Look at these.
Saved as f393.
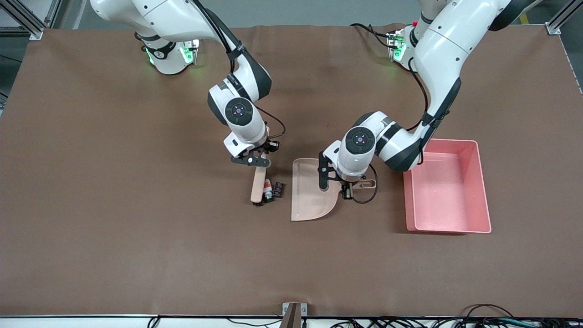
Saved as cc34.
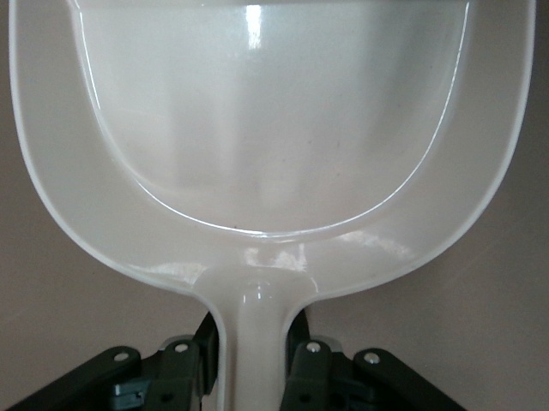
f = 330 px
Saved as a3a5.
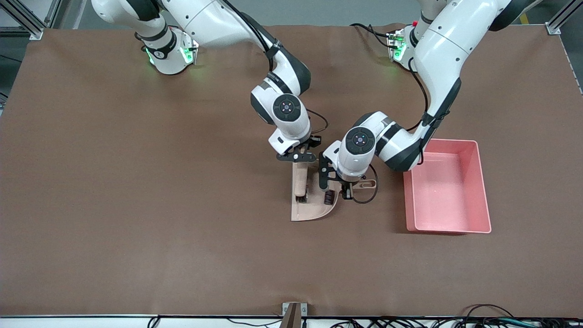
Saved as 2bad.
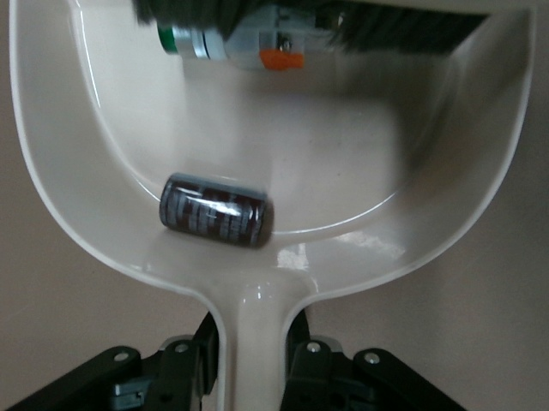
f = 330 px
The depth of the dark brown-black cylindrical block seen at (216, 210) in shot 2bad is 19 centimeters.
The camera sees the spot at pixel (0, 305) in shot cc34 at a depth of 21 centimeters.
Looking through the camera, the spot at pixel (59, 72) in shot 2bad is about 18 centimeters away.
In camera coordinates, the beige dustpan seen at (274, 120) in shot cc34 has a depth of 20 centimeters.
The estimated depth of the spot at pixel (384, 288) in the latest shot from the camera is 20 centimeters.
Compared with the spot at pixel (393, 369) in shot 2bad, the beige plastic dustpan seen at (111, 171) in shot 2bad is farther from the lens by 9 centimeters.
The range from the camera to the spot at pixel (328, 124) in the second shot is 20 centimeters.
